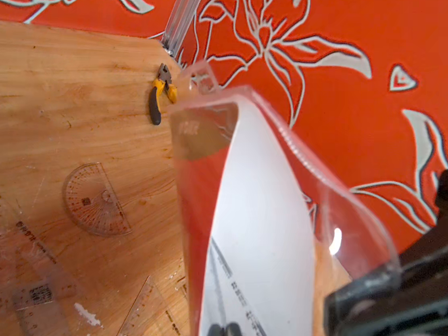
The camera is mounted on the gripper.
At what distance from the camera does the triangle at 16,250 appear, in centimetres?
25 centimetres.
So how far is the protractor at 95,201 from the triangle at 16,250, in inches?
3 inches.
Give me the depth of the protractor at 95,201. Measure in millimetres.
314 millimetres.
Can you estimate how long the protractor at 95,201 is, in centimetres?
9 centimetres.
